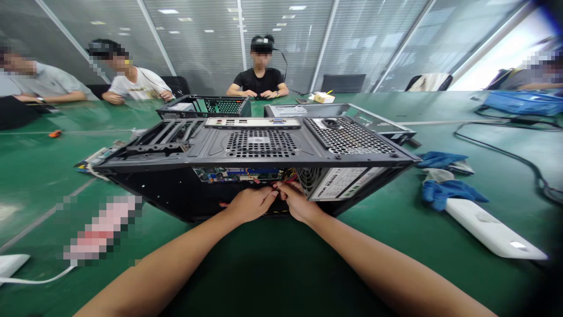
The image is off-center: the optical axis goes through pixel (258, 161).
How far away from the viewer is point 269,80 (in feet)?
4.34

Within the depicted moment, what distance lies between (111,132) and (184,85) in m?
1.38

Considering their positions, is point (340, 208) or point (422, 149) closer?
point (340, 208)

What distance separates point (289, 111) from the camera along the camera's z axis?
570 mm

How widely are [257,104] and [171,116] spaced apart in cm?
81.3

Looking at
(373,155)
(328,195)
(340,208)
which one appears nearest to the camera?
(373,155)

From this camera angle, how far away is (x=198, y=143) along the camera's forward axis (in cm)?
17.9

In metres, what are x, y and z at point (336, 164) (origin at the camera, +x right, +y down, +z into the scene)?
(0.086, 0.004, 0.152)

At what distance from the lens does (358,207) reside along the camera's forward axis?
14.67 inches

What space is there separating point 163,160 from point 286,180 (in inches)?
10.36

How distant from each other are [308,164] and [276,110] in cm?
50.6

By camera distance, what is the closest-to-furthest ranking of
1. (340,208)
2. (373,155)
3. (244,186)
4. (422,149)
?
(373,155) < (340,208) < (244,186) < (422,149)

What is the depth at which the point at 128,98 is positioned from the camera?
1.54m

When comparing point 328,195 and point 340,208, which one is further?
point 340,208

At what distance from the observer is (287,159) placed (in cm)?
15.4

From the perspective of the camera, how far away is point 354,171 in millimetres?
172

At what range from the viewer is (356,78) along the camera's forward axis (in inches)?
56.87

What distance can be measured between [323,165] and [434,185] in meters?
0.50

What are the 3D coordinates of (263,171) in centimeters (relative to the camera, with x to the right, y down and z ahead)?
(1.5, 3.5, 37.8)

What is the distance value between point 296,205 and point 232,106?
0.73 meters

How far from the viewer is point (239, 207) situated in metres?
0.29

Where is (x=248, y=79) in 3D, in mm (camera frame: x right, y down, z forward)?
(-87, -1050, 1329)

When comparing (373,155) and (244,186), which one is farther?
(244,186)
